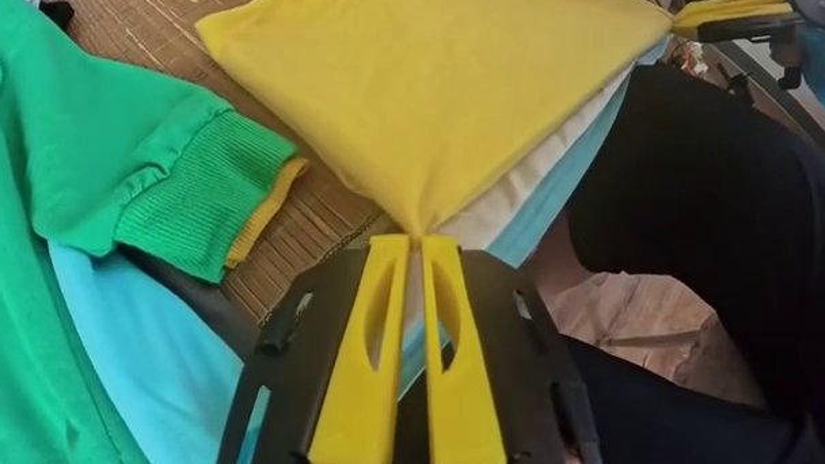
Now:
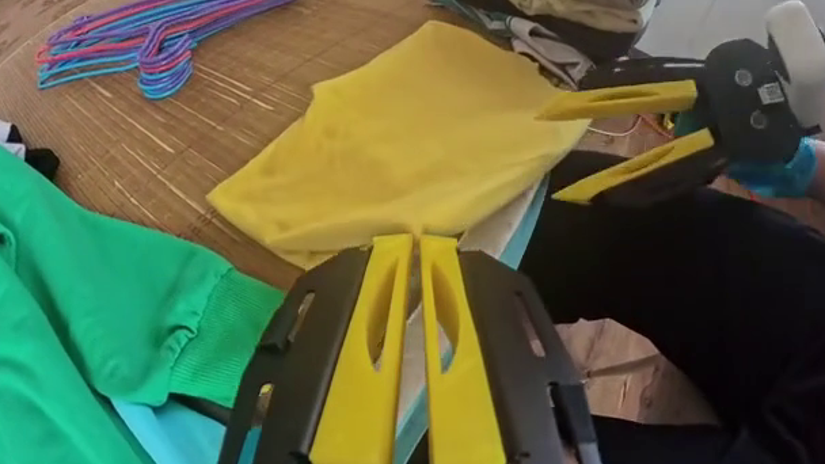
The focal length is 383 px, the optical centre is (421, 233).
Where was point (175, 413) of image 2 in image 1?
[119, 271]
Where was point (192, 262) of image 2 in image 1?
[185, 101]
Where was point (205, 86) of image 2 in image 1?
out of view
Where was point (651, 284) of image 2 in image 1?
[727, 232]
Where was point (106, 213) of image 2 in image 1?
[109, 58]
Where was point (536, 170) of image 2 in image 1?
[618, 64]
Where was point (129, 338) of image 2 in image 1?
[88, 173]
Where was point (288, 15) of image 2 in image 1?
out of view
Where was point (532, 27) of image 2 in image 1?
out of view
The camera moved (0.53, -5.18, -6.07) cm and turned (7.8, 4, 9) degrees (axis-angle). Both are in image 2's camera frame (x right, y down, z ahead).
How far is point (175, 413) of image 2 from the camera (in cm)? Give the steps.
In image 1: (119, 271)
Lens distortion: too large to triangulate
Depth ~ 19.4 cm
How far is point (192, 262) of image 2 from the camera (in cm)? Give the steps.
In image 1: (185, 101)
Lens distortion: too large to triangulate
Depth ~ 25.9 cm
